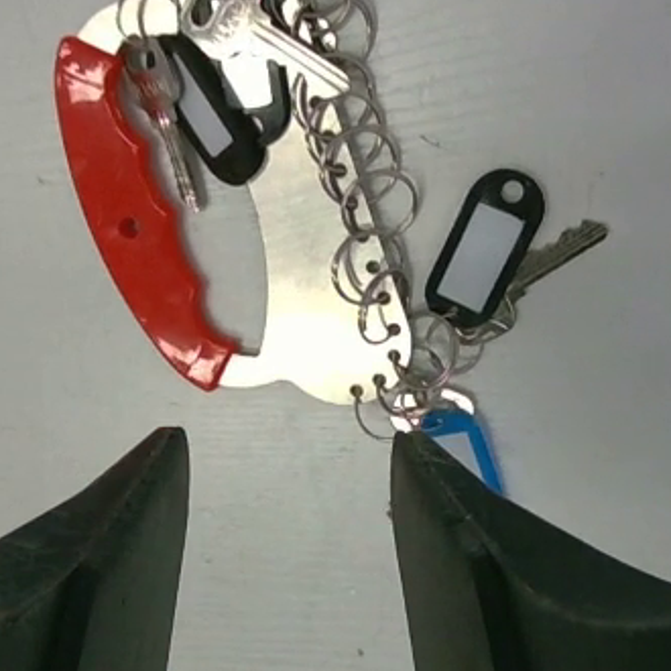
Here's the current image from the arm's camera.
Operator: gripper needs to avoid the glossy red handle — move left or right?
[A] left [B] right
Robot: [B]
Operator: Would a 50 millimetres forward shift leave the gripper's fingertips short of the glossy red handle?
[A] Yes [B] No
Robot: [A]
